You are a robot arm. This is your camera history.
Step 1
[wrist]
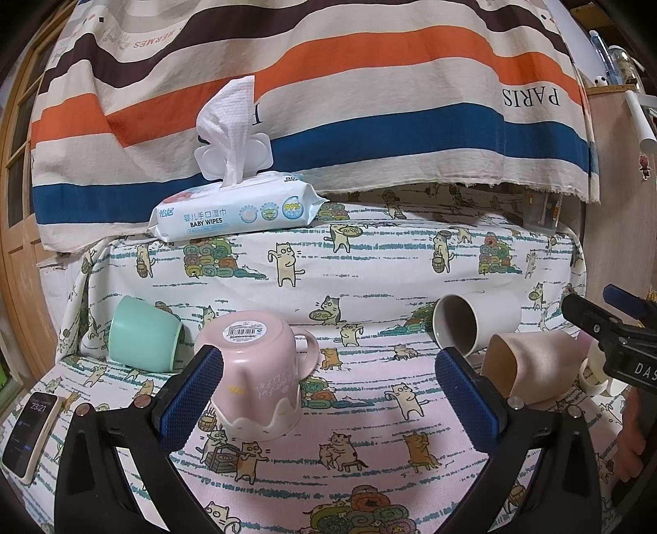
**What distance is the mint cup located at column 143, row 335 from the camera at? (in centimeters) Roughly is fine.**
24 cm.

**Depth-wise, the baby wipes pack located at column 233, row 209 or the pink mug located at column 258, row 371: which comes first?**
The pink mug.

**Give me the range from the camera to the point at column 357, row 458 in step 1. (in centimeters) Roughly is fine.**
16 cm.

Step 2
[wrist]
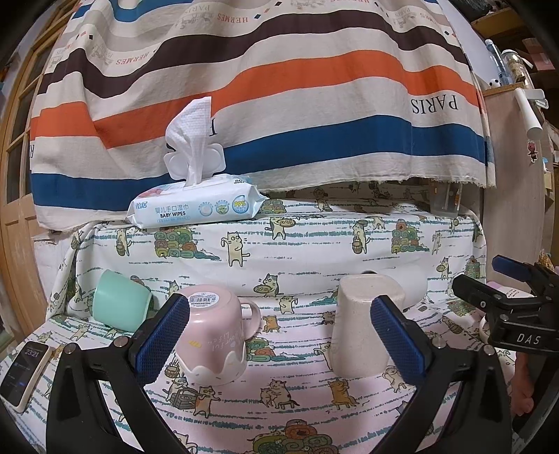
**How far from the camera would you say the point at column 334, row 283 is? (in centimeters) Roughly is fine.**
35 cm.

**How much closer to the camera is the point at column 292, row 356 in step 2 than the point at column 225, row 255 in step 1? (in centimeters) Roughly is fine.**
5 cm.

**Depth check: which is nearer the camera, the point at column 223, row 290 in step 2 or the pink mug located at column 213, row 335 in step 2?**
The pink mug located at column 213, row 335 in step 2.

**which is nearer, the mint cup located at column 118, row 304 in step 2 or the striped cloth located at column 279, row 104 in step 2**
The mint cup.

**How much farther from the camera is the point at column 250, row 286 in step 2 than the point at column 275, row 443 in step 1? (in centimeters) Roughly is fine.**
14 cm.

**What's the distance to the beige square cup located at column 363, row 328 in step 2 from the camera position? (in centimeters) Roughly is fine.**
18 cm.

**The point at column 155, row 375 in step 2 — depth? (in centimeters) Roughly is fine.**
6 cm.

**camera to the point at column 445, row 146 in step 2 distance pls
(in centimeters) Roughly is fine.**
31 cm.

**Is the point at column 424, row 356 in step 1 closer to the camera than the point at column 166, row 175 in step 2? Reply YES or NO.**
YES.

